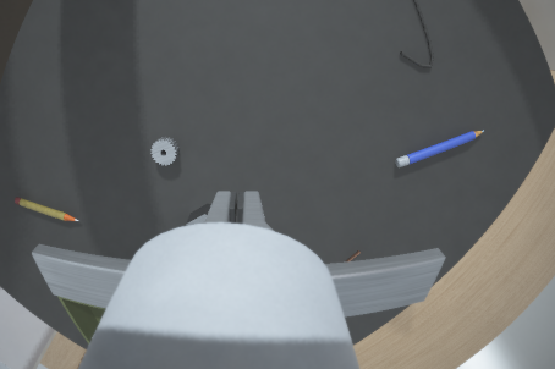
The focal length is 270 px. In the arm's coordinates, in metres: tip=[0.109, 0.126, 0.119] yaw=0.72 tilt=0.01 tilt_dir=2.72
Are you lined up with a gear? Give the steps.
Gear: pixel (164, 154)
Spot straight below the gripper: (244, 134)
Gap right in the image ~ -0.073 m
Gap up in the image ~ -0.015 m
Image right, in the arm's axes = (cos(yaw), sin(yaw)) = (cos(0.72), sin(0.72)) = (0.752, 0.659)
Image up, in the arm's axes = (-sin(yaw), cos(yaw)) = (-0.659, 0.752)
Move = gap right * image right + gap up * image up = -0.073 * (0.752, 0.659) + (-0.015) * (-0.659, 0.752) = (-0.045, -0.059) m
Target = tip + move = (0.109, 0.126) + (-0.045, -0.059) = (0.064, 0.067) m
Length of the move = sqrt((-0.045)**2 + (-0.059)**2) = 0.074 m
Lined up (within 0.02 m)? 0.074 >= 0.02, so no
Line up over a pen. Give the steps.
Pen: pixel (437, 148)
Spot straight below the gripper: (244, 134)
Gap right in the image ~ 0.196 m
Gap up in the image ~ -0.011 m
Image right, in the arm's axes = (cos(yaw), sin(yaw)) = (cos(0.72), sin(0.72)) = (0.752, 0.659)
Image up, in the arm's axes = (-sin(yaw), cos(yaw)) = (-0.659, 0.752)
Move = gap right * image right + gap up * image up = 0.196 * (0.752, 0.659) + (-0.011) * (-0.659, 0.752) = (0.155, 0.121) m
Target = tip + move = (0.109, 0.126) + (0.155, 0.121) = (0.264, 0.247) m
Length of the move = sqrt(0.155**2 + 0.121**2) = 0.197 m
Lined up before moving (within 0.02 m)? 0.197 >= 0.02, so no
